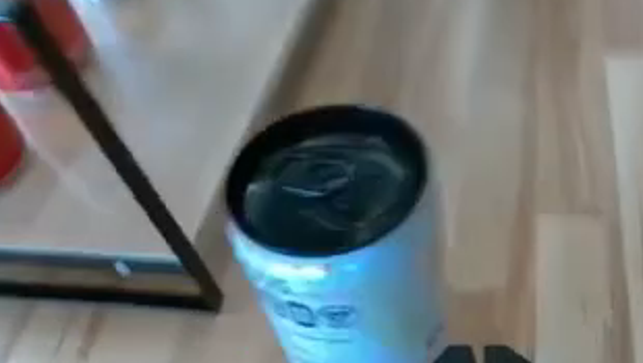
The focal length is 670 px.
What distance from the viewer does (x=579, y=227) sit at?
0.341 meters

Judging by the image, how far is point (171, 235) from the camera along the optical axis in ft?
1.011

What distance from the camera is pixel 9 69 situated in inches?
17.04

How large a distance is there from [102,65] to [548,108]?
28.3cm

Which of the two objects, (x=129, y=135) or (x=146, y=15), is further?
(x=146, y=15)

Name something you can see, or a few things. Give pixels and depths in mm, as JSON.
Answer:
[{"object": "can", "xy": [343, 287], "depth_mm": 168}]

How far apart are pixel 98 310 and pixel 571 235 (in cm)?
25.5

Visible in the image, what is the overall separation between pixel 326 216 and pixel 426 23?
36.6 centimetres

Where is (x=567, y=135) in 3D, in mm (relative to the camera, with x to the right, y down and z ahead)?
(147, -28, 391)

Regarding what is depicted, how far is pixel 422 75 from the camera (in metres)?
0.461

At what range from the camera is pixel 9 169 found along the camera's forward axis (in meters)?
0.386

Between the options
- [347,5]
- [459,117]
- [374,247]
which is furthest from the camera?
[347,5]

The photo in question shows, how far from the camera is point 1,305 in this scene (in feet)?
1.287

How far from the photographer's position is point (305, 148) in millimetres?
187

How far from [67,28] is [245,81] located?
0.375 feet

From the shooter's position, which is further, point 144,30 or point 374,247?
point 144,30

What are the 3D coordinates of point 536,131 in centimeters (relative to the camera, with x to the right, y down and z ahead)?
(13.0, -3.0, 39.9)

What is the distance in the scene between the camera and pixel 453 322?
316 millimetres
